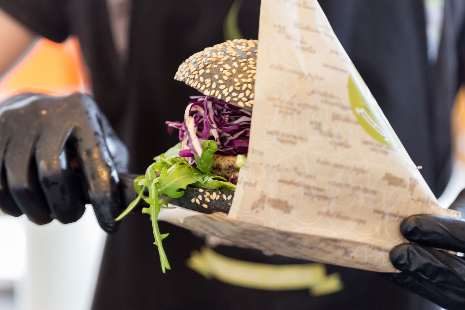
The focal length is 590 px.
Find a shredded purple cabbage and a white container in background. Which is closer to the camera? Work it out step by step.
Shredded purple cabbage: pixel (213, 126), depth ≈ 41.4 cm
White container in background: pixel (60, 275), depth ≈ 73.8 cm
Comparison: 41.4 < 73.8
Answer: shredded purple cabbage
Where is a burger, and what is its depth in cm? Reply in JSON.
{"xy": [201, 138], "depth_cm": 41.7}
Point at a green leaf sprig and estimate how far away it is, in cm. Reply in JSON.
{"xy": [174, 185], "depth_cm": 37.3}
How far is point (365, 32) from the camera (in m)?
0.532
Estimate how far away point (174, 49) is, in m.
0.537
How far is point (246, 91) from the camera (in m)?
0.376
